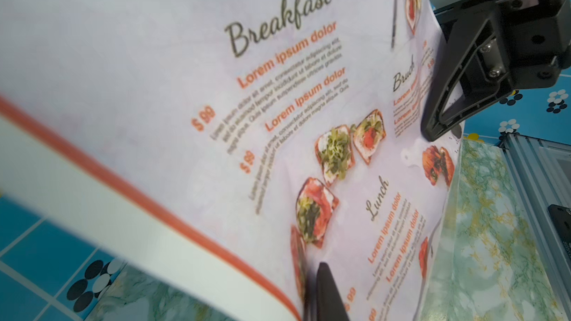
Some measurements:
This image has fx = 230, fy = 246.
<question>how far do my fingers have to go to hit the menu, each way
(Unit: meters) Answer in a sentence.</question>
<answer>Seen from the gripper's frame, the fingertips reach the menu by moving 0.023 m left, 0.074 m up and 0.003 m forward.</answer>
